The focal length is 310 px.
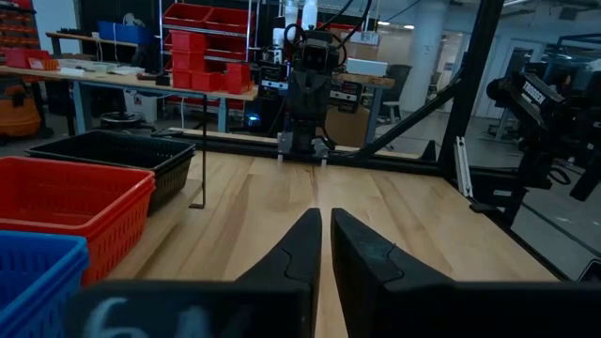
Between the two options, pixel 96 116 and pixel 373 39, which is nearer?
pixel 373 39

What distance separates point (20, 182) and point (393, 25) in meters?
4.879

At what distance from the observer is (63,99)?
3512mm

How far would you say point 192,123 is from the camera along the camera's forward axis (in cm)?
395.3

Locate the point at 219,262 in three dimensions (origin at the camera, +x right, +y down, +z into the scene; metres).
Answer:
(-0.103, 0.111, 0.373)

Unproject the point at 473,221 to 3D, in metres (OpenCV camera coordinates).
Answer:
(0.319, 0.092, 0.564)

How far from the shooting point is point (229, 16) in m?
3.581

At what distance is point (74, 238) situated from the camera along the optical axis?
0.662 ft

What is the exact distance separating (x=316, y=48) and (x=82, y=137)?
1.298 ft

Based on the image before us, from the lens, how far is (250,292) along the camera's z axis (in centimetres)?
3.5

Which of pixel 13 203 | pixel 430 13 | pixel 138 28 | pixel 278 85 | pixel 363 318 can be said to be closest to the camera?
pixel 363 318

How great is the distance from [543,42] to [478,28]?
16.544 ft

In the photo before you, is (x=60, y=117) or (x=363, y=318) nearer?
(x=363, y=318)

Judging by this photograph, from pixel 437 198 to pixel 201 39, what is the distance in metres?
2.242

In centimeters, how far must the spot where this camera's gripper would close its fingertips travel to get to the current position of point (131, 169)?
28.9

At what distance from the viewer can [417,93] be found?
4.542 meters

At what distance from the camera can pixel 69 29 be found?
13.800 feet

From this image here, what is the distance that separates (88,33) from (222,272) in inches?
195.42

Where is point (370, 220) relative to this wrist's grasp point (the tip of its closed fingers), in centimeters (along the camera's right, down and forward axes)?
(10.5, 6.3, 40.9)

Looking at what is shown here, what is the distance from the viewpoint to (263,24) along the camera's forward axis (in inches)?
142.90

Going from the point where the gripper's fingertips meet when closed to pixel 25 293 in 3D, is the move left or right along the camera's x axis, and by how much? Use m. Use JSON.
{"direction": "left", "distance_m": 0.157}

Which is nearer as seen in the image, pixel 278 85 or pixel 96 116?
pixel 278 85

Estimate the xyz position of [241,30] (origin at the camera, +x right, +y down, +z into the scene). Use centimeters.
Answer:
(-70.1, -162.9, 348.1)

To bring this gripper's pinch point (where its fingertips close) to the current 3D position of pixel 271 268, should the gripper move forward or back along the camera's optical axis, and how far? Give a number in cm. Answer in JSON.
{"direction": "back", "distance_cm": 4.6}

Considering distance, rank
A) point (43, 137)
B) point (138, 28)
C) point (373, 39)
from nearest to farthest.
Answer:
1. point (373, 39)
2. point (43, 137)
3. point (138, 28)

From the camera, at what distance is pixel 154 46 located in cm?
376.9

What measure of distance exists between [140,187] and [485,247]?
0.498 metres
